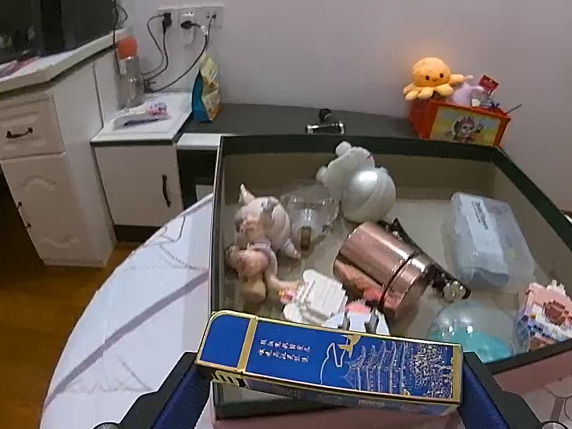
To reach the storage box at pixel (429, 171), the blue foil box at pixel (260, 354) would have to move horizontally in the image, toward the right.
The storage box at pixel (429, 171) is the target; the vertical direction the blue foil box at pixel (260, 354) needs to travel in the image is up.
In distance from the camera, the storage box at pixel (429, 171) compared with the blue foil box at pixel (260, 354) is farther.
